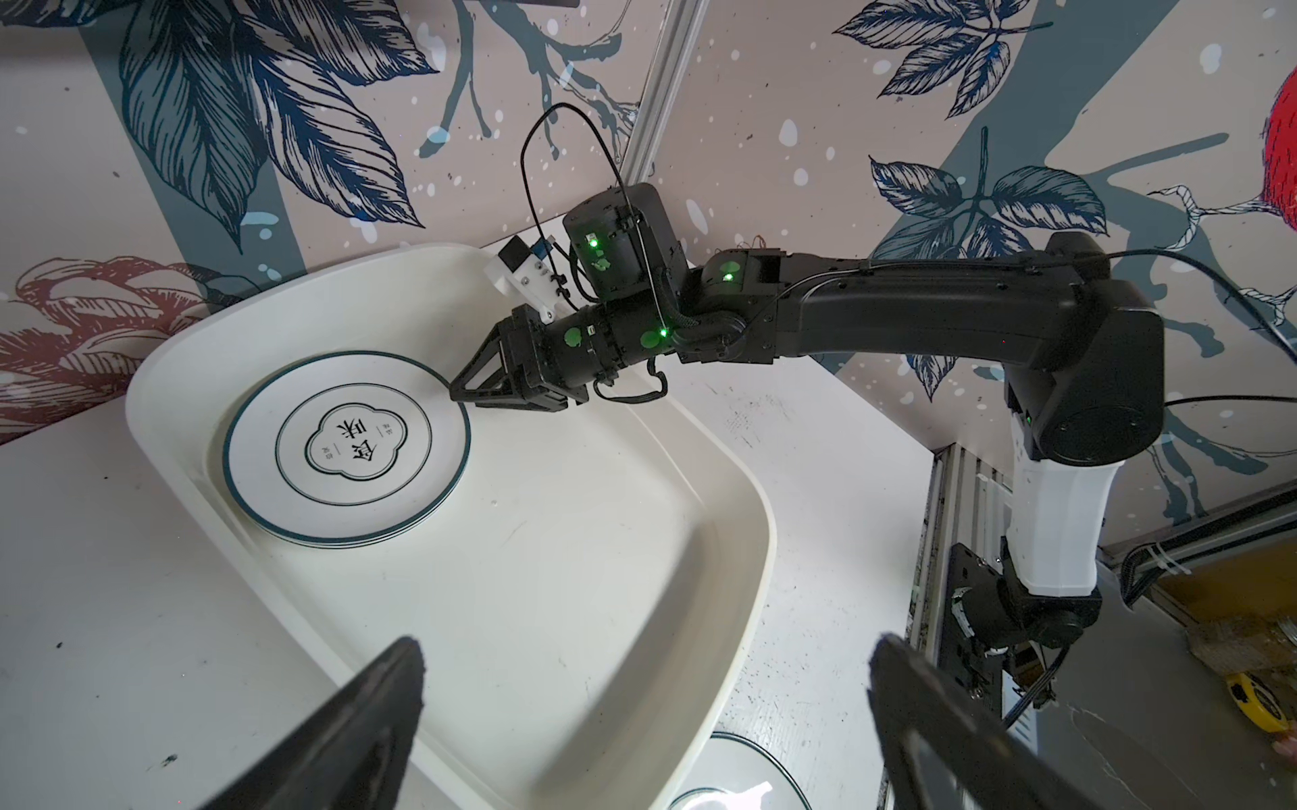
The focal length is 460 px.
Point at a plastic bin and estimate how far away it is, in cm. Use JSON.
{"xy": [561, 561], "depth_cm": 42.6}
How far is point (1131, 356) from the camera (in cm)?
25.8
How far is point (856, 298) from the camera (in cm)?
30.2
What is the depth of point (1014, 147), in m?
0.552
